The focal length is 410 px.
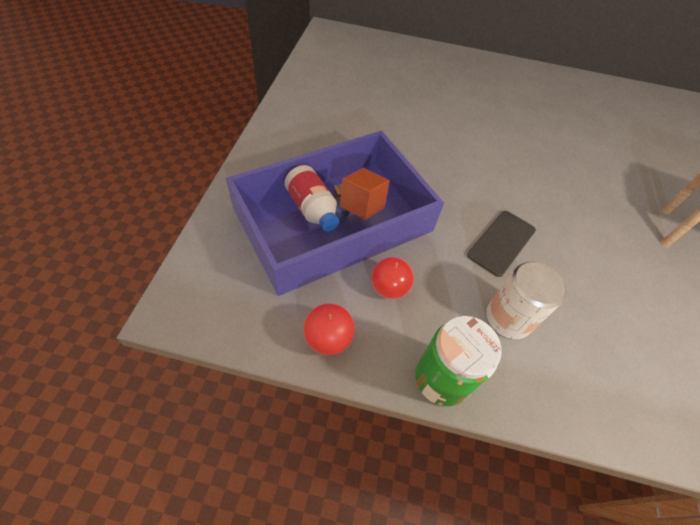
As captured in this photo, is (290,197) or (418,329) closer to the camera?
(418,329)

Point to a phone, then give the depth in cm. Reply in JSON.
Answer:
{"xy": [501, 243], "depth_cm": 71.9}

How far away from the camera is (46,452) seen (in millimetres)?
1321

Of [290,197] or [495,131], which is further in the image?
[495,131]

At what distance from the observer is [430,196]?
685 mm

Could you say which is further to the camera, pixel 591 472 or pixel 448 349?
pixel 591 472

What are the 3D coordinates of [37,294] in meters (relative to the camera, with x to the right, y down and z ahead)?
(-1.245, 0.127, 1.628)

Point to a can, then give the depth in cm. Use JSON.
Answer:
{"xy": [526, 300], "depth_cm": 54.1}

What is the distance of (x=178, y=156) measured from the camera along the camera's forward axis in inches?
83.34

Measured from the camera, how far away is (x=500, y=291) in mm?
599

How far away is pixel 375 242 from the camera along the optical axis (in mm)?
661

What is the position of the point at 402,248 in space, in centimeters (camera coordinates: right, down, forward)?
(9.2, -2.5, 70.8)

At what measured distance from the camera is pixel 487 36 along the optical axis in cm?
107.2

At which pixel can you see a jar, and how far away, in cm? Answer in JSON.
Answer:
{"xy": [458, 360], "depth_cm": 46.5}

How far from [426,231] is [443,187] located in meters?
0.13

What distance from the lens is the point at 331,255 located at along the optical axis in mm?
623

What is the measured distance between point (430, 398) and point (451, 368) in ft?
0.34

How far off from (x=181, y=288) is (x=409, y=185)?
0.42 meters

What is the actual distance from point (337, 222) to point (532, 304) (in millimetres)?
313

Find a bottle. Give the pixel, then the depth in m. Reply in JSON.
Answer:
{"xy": [312, 197], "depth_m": 0.656}

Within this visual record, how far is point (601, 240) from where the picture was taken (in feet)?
2.47
